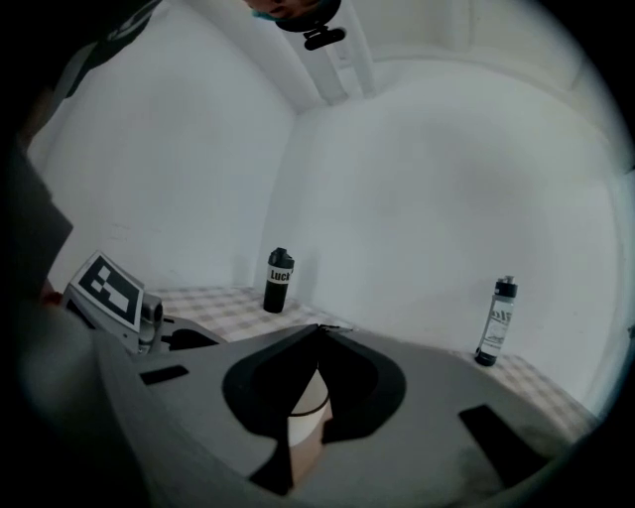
Can you tell me which is farther away, the black bottle seen at <281, 282> or pixel <292, 115>? Answer in a sentence.
Answer:
Pixel <292, 115> lies farther out.
Say the depth of pixel <210, 174>. Use millimetres. Tell me briefly.
Answer:
Approximately 498 mm.
Find which of pixel <185, 278> and pixel <442, 259> lies farther from the camera. Answer in a sentence.
Answer:
Pixel <185, 278> is further away.
How far is pixel <446, 224> from where the picture was taken (millimetres)? Answer in a sentence.
Answer:
The depth is 402 mm.
At what distance from the camera does pixel <439, 139> appear (millimetres)? Tell me briefly.
Answer:
421 mm or so.
Report the point-to-point distance between the black bottle seen at <281, 282> and pixel <210, 174>. Use millimetres. Tell me briefly.
Answer:
approx 530 mm
Say the depth of pixel <325, 119>. Use millimetres. Tell me briefly.
Answer:
695 mm from the camera.
Please give distance of pixel <439, 139> from pixel <446, 224>. Use millimetres. Answer in a sentence.
Answer:
My estimate is 377 mm.
